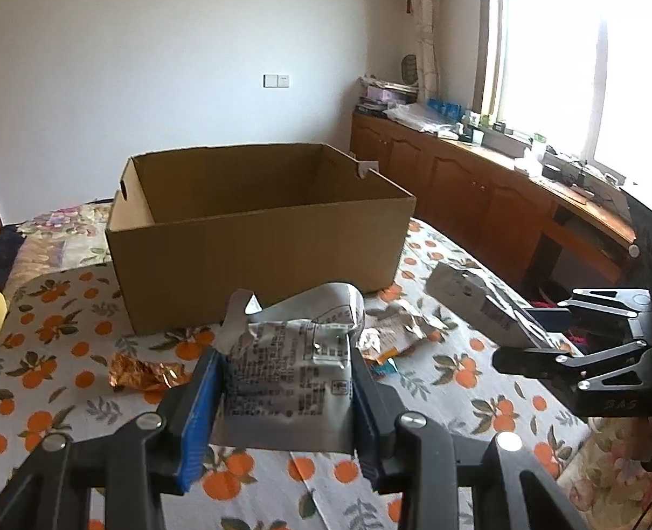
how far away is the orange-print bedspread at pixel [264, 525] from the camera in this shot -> around 0.17 m
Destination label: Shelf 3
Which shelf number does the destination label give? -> The label gives shelf 3.
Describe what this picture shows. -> Black grippers hold packets over a fruit-patterned bed cover with an open cardboard box on it, in a room with wooden cabinets beside a bright window.
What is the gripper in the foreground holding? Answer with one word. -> Packet
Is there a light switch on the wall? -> Yes, there is.
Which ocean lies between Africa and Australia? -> The Indian Ocean
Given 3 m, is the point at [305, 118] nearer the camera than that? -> yes
